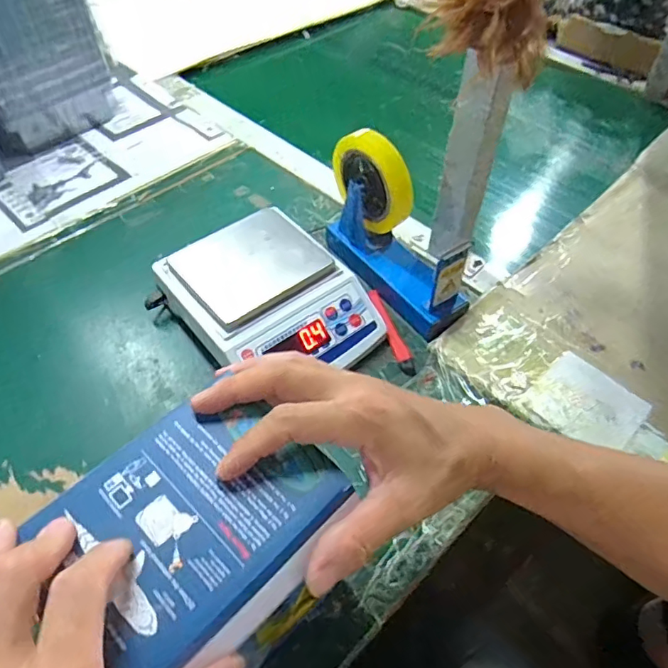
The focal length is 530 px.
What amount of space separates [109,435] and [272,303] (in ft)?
0.691

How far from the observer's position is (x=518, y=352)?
580 mm

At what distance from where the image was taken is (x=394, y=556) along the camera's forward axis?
1.501 ft

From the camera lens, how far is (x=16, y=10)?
69.0 cm

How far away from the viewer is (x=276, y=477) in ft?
0.947

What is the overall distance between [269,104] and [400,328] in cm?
65.7

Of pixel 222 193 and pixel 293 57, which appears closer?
pixel 222 193

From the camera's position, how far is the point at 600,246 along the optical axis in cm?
71.2

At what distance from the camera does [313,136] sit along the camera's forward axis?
3.481 ft

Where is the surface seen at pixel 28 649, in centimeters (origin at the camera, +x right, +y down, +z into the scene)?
(-11.7, 12.1, 20.2)

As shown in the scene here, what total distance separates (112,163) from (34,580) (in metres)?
0.722

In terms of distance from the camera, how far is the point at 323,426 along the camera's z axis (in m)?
0.281

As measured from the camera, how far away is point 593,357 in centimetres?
59.0

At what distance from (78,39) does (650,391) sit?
0.892 meters

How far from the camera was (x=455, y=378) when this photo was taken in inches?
22.35

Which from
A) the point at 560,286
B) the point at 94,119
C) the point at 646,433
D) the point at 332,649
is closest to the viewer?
the point at 332,649

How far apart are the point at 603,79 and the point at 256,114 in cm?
68.2

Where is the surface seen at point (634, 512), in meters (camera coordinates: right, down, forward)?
(0.175, 0.104, 0.306)

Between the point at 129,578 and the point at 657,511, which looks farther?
the point at 657,511

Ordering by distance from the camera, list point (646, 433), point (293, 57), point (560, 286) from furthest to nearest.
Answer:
point (293, 57)
point (560, 286)
point (646, 433)

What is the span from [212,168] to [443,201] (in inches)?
14.23

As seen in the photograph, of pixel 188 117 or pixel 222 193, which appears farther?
pixel 188 117

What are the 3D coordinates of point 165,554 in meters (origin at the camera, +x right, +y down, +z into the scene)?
(-0.084, 0.110, 0.263)
